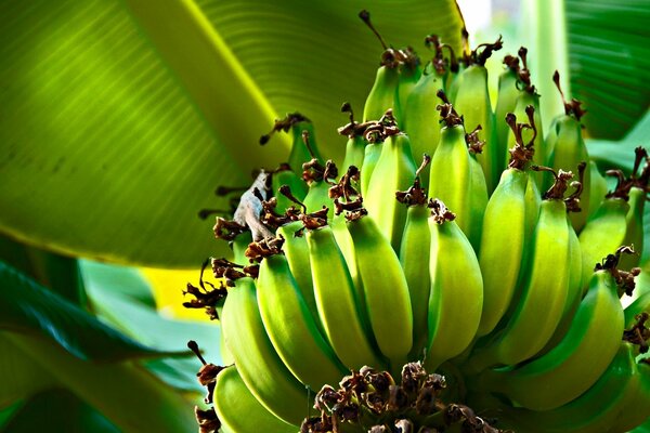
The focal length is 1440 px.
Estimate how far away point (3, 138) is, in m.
1.260
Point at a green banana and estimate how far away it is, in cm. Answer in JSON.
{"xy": [416, 256], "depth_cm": 95.8}
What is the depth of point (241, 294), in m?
0.987
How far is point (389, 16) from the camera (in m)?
1.245
